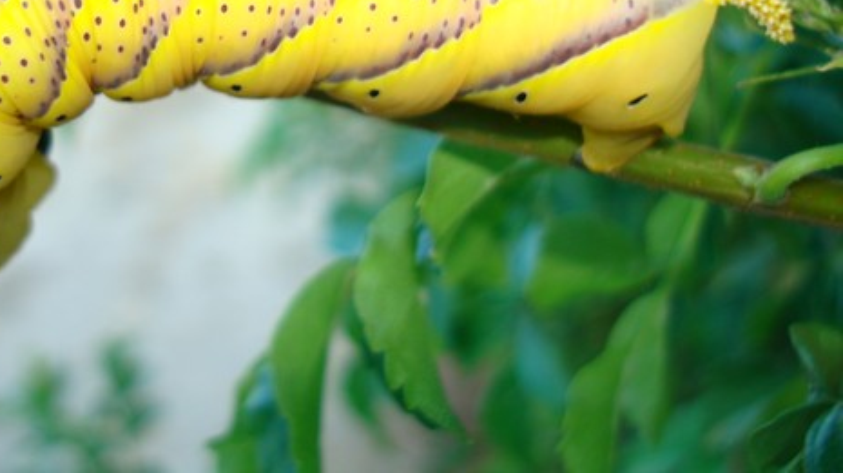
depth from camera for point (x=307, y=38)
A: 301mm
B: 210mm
B: 210mm
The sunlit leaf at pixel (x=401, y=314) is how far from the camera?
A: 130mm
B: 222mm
B: 222mm
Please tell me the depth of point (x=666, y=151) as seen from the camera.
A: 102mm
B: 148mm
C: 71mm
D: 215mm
D: 215mm
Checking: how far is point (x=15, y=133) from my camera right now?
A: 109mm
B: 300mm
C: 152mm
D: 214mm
D: 214mm
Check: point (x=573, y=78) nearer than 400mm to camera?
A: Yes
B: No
A: Yes
